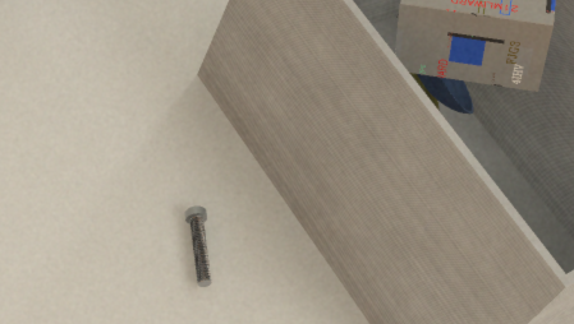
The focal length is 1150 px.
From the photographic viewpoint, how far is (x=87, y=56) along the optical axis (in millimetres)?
1058

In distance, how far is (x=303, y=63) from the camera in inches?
37.42

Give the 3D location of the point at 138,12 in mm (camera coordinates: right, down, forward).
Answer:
(-143, -144, 1110)

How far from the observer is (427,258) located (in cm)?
90.1

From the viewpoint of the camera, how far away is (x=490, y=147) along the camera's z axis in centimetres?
115.7

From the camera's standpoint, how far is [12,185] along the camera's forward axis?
0.954 metres

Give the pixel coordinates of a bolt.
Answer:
[200, 244]

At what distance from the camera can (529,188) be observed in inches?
44.98

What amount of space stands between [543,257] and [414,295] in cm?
15.4

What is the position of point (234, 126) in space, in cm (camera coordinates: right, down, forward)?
(-4.8, -3.2, 106.5)

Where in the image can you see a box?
[476, 22]

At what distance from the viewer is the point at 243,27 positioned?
1.003 metres

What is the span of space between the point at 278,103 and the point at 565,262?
32.8 cm

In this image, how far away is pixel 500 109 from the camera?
114.4 cm
